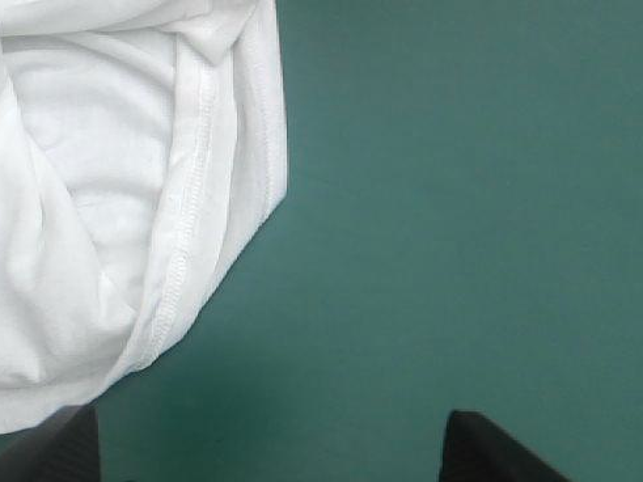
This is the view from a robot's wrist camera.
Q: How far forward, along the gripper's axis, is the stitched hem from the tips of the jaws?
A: 0.182 m
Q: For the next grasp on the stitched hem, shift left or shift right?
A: Left
